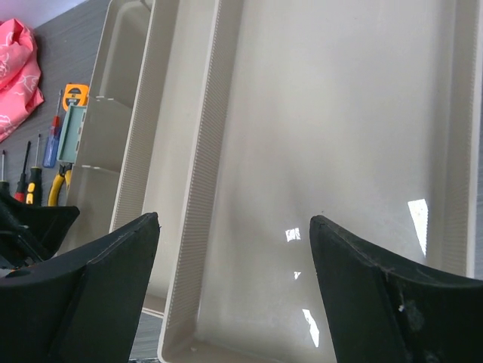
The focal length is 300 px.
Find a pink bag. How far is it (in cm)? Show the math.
Location: (20, 94)
Edges: (21, 23), (21, 122)
Size in the image = 122 - 23 = 99 px
Physical size: about 20.2 cm
Distance from the camera = focal length * physical size / size in the image = 300 * 20.2 / 99 = 61.2 cm
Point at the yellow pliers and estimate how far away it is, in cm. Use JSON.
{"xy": [64, 174], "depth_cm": 55.1}
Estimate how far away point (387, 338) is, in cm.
7.3
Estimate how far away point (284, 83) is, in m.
0.241
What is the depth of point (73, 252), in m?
0.093
